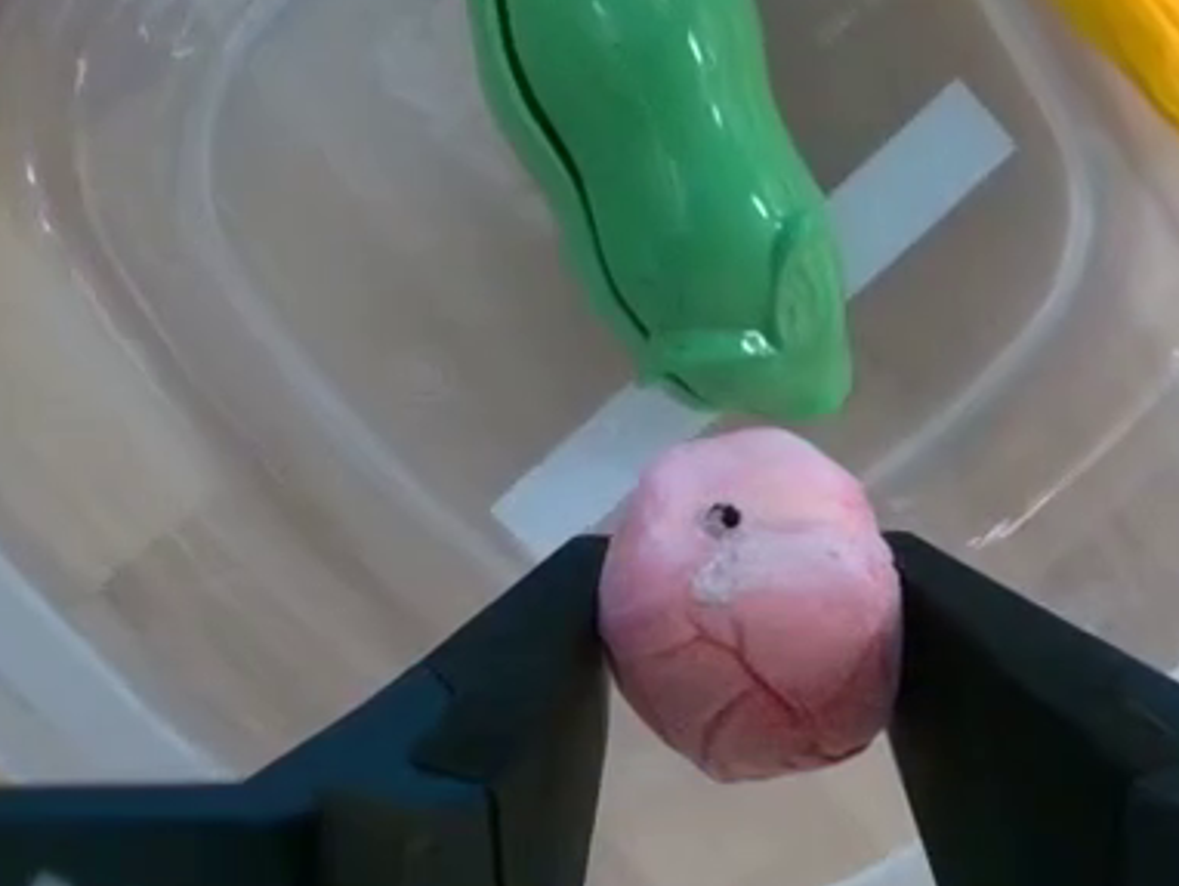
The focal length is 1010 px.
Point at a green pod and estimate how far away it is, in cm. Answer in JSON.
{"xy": [615, 20], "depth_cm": 10.3}
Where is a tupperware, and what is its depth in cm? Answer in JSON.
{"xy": [229, 412], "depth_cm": 14.5}
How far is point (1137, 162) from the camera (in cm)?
13.5
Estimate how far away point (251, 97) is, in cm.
13.3
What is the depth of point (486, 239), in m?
0.14
